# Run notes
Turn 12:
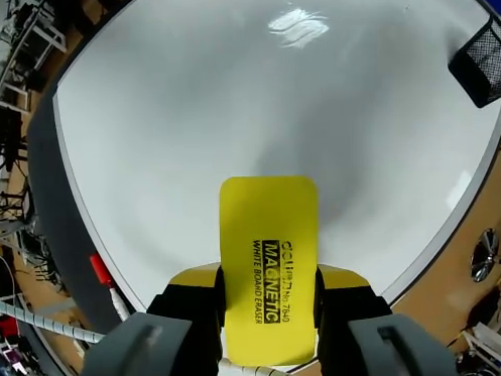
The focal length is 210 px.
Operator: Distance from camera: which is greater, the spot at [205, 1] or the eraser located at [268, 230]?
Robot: Of the spot at [205, 1] and the eraser located at [268, 230], the more remote from the camera is the spot at [205, 1].
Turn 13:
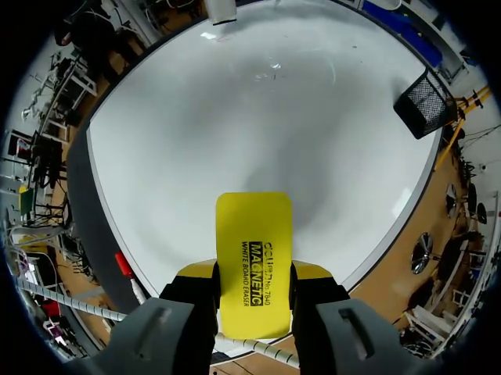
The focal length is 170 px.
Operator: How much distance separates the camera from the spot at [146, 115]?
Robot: The camera depth at the spot at [146, 115] is 20.6cm.
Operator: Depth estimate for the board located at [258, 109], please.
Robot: The z-distance from the camera to the board located at [258, 109] is 18.7cm.
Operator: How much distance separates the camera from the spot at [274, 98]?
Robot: From the viewpoint of this photo, the spot at [274, 98] is 18.7cm away.
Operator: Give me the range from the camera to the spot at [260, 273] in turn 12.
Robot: Looking through the camera, the spot at [260, 273] in turn 12 is about 9.6cm away.
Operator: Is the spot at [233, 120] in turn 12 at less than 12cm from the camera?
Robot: no
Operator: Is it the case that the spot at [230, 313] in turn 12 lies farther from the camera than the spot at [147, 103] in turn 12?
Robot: no
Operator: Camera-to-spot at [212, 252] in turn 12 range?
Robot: The range from the camera to the spot at [212, 252] in turn 12 is 18.2cm.
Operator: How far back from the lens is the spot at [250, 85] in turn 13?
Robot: The spot at [250, 85] in turn 13 is at a depth of 19.2cm.
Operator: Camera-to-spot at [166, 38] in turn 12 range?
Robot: The image puts the spot at [166, 38] in turn 12 at a depth of 20.6cm.
